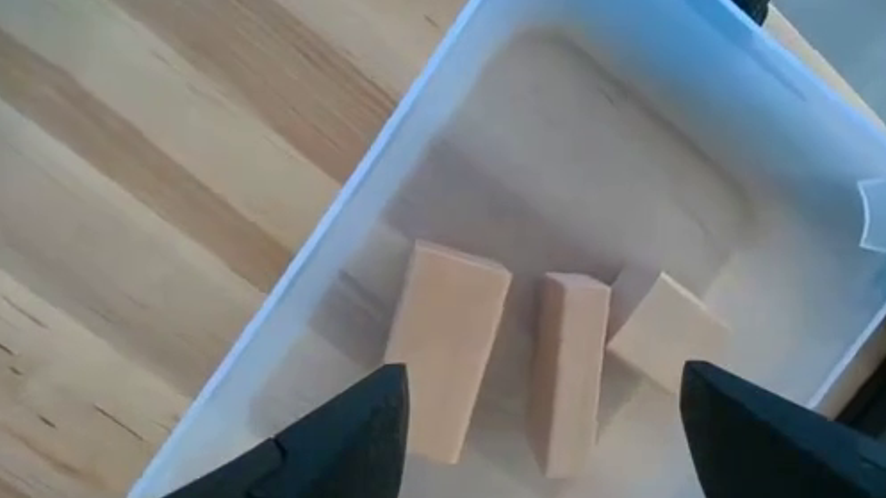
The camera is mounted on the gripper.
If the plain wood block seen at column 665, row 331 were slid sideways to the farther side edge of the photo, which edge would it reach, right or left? left
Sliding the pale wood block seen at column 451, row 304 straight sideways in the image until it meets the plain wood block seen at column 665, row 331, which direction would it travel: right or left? right
